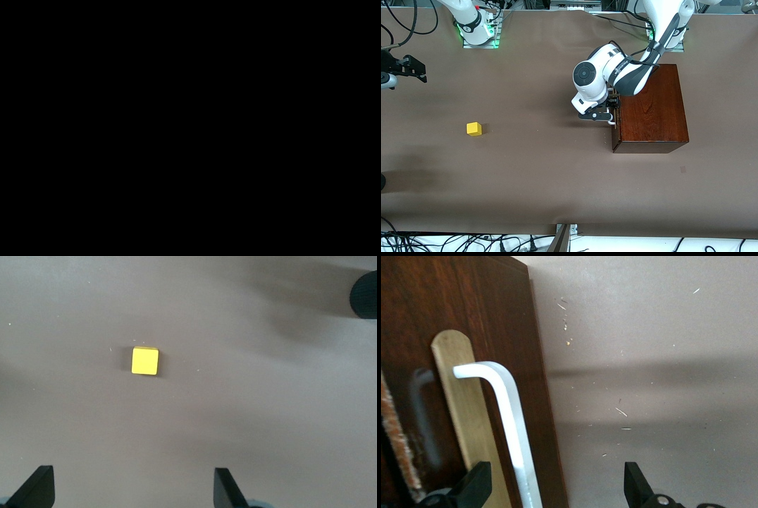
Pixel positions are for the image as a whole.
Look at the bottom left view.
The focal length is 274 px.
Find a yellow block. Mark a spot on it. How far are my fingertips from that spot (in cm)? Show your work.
Where the fingertips would meet: at (137, 474), depth: about 16.4 cm
Yellow block: at (145, 362), depth: about 53.7 cm
Forward = object depth - fingertip depth = 53.7 - 16.4 = 37.3 cm
Right of the fingertips: about -0.7 cm
Down from the fingertips: about -8.5 cm
Total distance = sqrt(forward^2 + right^2 + down^2) = sqrt(37.3^2 + (-0.7)^2 + (-8.5)^2) = 38.3 cm
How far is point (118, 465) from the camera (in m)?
0.64
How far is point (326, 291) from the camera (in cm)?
55.5
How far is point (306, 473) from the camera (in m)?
0.64
